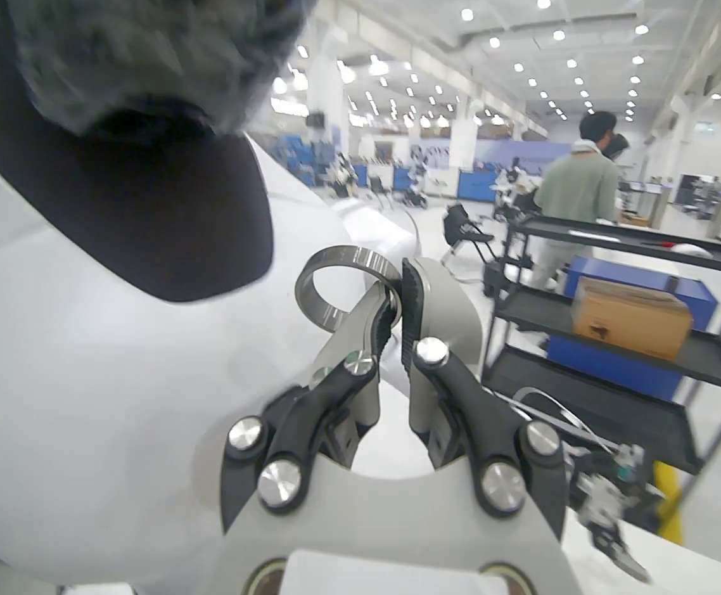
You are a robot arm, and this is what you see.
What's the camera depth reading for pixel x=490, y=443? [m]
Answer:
0.062 meters
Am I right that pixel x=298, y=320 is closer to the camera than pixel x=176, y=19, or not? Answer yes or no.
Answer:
no
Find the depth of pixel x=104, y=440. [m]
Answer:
0.166 meters
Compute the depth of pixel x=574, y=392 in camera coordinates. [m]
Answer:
1.091 meters
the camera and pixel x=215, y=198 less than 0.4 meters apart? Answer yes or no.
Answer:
yes
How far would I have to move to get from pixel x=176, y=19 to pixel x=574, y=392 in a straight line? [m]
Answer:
1.462 meters
